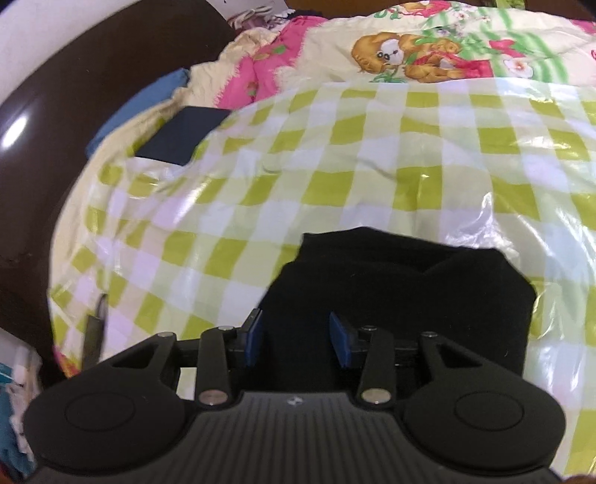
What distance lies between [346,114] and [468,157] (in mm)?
205

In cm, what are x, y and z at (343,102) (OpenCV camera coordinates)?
(8.2, -24.7, 41.2)

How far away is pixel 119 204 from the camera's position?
1.672 ft

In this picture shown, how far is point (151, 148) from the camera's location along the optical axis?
1.907 feet

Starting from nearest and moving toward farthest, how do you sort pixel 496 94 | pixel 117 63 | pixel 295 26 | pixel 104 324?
pixel 496 94 → pixel 104 324 → pixel 117 63 → pixel 295 26

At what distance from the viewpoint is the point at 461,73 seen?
0.353m

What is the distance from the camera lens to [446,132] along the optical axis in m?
0.311

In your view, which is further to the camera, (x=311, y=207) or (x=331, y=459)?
(x=311, y=207)

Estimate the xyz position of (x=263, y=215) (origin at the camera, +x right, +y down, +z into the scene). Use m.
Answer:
(-0.039, -0.046, 0.362)

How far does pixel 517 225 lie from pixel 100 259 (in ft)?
2.366

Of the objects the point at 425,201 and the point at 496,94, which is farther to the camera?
the point at 496,94

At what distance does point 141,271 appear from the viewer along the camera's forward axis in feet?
1.373

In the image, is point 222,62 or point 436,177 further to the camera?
point 222,62

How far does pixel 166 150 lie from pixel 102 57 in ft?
1.973

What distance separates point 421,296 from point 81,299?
0.649m

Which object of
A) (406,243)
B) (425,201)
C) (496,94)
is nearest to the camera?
(406,243)

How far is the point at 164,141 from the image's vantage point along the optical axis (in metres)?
0.598

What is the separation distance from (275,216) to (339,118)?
0.637 feet

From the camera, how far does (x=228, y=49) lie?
912 millimetres

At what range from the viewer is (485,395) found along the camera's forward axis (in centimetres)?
4.9

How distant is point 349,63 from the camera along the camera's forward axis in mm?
567

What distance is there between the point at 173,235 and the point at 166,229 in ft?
0.081

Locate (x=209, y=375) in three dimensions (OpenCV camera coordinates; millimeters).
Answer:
(-22, 33, 66)
